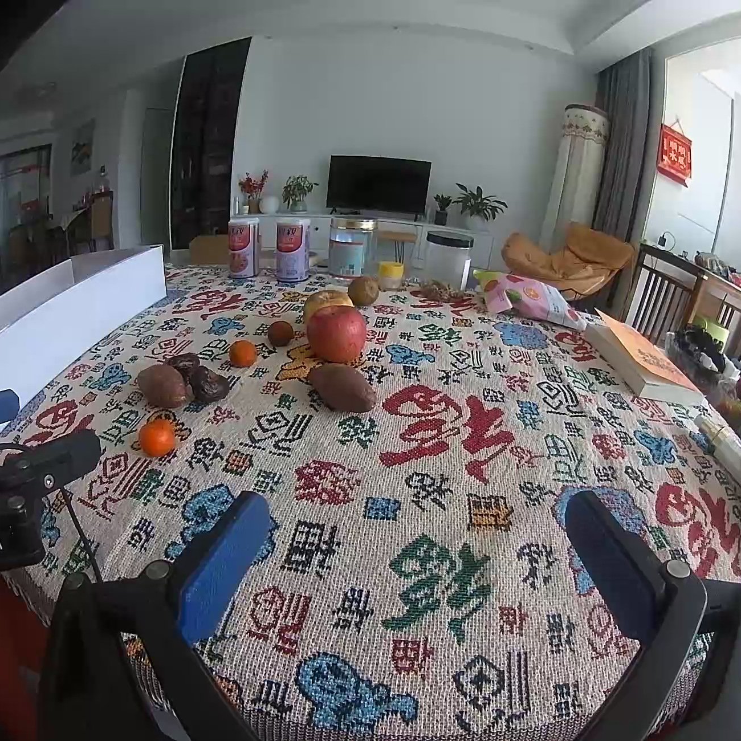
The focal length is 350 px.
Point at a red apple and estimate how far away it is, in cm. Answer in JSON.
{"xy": [335, 330], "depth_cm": 35.7}
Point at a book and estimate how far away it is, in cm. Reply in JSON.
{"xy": [642, 363], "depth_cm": 41.9}
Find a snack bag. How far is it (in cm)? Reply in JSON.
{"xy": [531, 297], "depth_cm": 57.8}
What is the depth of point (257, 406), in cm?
30.2
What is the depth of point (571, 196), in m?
2.29
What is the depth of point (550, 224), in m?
2.52
